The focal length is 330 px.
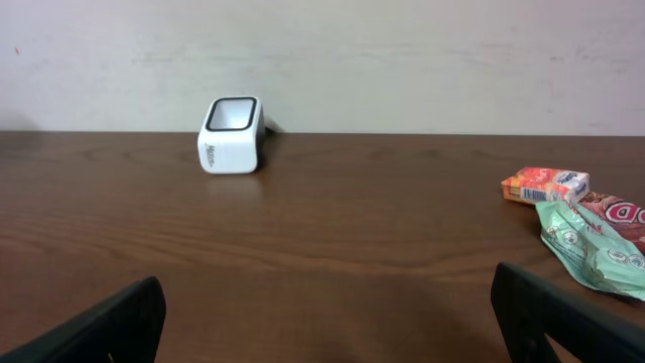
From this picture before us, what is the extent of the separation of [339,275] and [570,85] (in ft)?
1.607

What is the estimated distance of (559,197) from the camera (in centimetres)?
35.3

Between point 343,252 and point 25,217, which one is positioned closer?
point 343,252

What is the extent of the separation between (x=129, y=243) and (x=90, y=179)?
0.692ft

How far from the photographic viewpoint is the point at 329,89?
56.6 centimetres

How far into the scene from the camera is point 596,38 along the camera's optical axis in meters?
0.476

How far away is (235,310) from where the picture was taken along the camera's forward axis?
0.950 ft

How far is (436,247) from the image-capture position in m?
0.344

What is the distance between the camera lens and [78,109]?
2.148 ft

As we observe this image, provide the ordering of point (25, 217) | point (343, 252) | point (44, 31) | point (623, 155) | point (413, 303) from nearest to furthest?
point (413, 303)
point (343, 252)
point (25, 217)
point (623, 155)
point (44, 31)

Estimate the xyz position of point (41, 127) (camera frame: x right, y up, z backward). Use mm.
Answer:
(-593, 112, -691)

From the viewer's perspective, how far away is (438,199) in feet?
1.371

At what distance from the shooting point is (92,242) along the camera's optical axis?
0.380 m

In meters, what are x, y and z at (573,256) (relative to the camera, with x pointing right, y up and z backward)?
(0.235, -0.071, -0.299)

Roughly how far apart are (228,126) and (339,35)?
0.227 metres

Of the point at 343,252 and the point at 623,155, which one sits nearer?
the point at 343,252

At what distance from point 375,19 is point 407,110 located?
0.157m
